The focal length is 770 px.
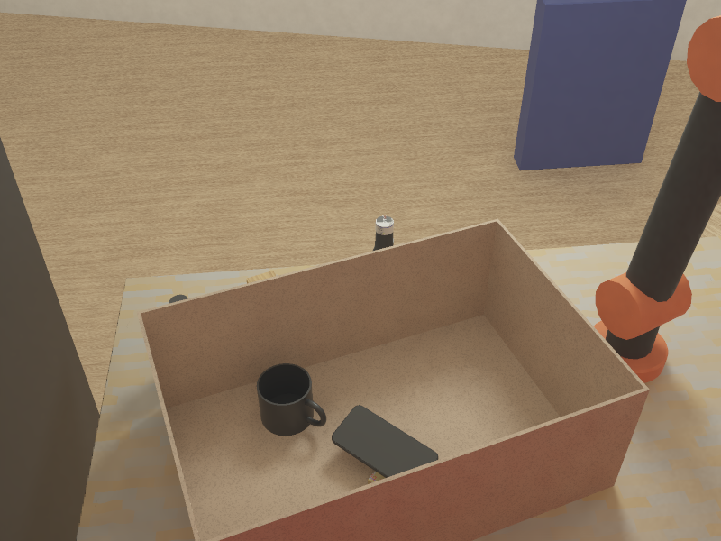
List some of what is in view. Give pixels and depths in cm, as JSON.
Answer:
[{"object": "mug", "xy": [286, 390], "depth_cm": 127.0}, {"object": "phone", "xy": [380, 444], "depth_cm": 115.3}]

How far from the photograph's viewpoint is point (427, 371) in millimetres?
1317

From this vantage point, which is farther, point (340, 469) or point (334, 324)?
point (334, 324)

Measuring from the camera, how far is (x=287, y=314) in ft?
4.033

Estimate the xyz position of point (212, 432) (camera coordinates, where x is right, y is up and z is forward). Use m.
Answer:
(-0.236, -0.258, 1.221)

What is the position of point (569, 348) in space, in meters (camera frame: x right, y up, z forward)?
(0.316, -0.118, 1.161)

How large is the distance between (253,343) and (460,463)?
44.1cm

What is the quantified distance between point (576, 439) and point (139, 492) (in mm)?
637

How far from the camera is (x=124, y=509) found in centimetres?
112.0

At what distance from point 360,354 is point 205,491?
36.0 cm

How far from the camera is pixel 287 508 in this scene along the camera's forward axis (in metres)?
1.117

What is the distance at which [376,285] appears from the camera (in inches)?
49.84

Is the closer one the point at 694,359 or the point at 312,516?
the point at 312,516

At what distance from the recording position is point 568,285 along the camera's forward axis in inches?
58.53

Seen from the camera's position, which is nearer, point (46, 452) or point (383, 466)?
point (383, 466)

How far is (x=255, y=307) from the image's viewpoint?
47.05 inches

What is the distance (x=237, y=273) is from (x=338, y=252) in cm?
145.9

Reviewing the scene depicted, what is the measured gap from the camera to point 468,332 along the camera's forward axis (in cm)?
138.8
